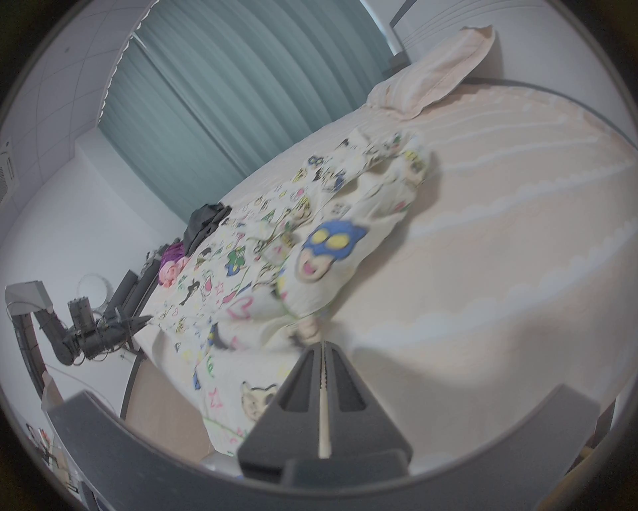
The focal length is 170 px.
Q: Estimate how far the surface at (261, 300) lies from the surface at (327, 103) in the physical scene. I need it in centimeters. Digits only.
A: 165.7
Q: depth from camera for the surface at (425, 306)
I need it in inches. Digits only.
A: 3.7
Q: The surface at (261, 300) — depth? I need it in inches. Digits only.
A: 4.4
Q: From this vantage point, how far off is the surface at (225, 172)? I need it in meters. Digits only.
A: 1.652
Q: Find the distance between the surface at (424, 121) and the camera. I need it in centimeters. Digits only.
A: 27.0
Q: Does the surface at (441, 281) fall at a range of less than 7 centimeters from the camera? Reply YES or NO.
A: NO.
